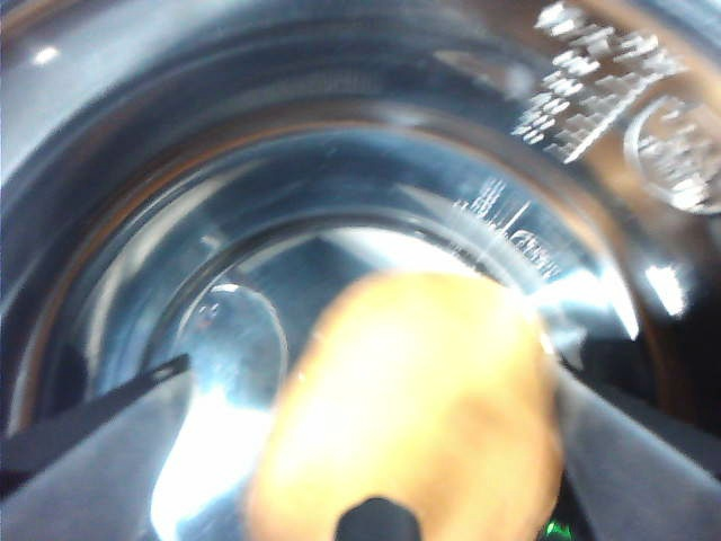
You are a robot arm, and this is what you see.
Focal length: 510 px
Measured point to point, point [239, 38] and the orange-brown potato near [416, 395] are 8.9cm apart.
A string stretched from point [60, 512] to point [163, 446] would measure 3.1cm.
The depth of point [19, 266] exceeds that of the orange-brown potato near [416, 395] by 4.6cm.
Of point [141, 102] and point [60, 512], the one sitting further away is point [141, 102].
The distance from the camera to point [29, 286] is 14.1cm.
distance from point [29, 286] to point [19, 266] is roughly 0.8cm
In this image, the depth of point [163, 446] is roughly 8.8cm.
